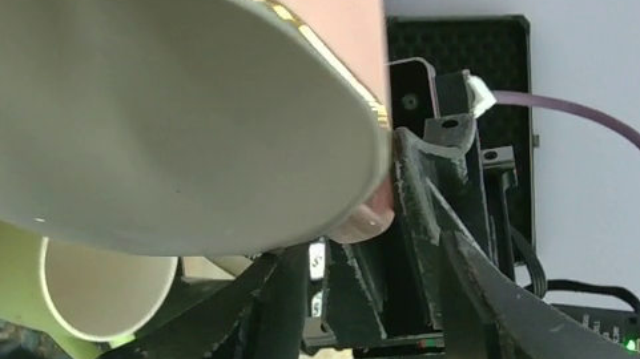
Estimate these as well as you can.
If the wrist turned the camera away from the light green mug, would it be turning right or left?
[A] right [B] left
A
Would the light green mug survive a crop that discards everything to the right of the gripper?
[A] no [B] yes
B
